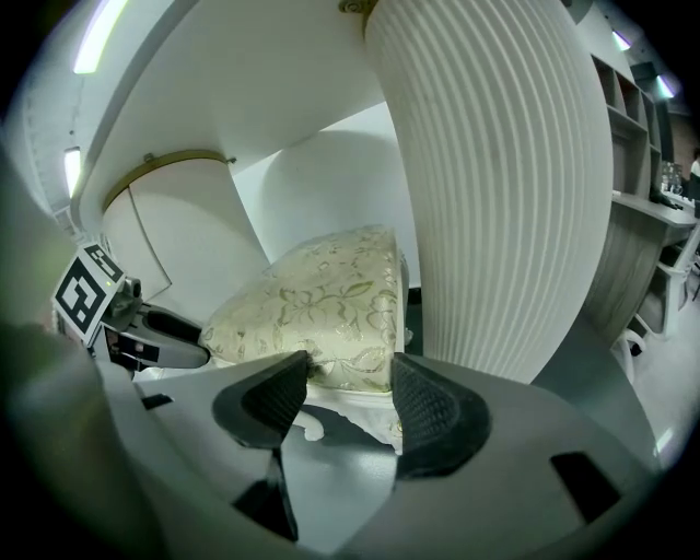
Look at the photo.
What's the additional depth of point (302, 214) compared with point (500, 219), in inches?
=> Approximately 19.9 inches.
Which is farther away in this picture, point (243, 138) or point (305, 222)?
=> Point (305, 222).
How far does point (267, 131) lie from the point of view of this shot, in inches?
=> Approximately 13.1 inches.
